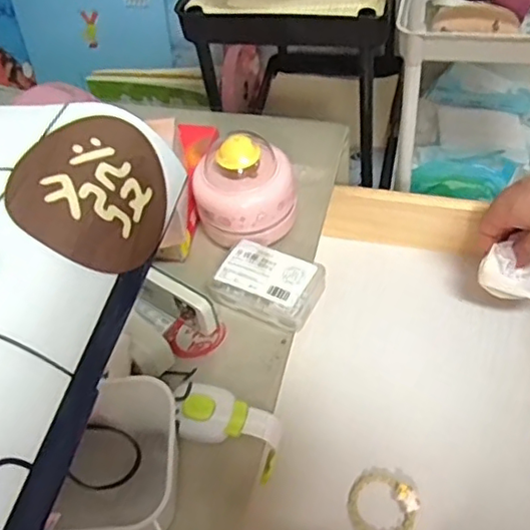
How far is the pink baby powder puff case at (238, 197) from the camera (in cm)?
49.3
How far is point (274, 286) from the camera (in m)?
0.454
